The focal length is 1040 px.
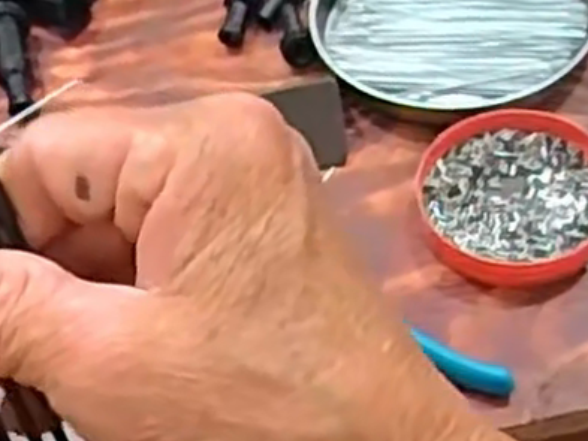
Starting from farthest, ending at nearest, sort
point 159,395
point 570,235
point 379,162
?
point 379,162
point 570,235
point 159,395

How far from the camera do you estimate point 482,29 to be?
0.50 metres

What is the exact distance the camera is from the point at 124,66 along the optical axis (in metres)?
0.52

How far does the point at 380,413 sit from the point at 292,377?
0.02 m

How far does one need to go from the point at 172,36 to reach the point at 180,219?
363 mm

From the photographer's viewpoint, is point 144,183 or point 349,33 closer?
point 144,183

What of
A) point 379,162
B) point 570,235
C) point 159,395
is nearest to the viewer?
point 159,395

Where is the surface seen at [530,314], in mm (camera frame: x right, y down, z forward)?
(93, 37, 406)

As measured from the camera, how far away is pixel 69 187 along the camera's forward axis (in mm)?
207

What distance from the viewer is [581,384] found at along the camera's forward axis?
0.39 meters

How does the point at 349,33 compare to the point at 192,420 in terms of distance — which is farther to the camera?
the point at 349,33

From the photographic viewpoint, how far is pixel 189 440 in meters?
0.18

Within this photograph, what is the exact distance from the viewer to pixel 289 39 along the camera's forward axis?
0.51 metres

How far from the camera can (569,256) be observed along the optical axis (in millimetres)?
413

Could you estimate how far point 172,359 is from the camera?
17.9cm

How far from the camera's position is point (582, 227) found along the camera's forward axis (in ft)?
1.39

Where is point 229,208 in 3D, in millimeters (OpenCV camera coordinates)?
(-12, -2, 188)

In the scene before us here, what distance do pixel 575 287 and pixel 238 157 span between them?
0.835 ft

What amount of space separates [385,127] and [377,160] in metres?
0.02

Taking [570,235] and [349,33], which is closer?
[570,235]

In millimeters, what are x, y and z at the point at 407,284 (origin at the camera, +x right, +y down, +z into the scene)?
(46, 26, 421)

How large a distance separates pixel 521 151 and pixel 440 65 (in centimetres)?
6.8
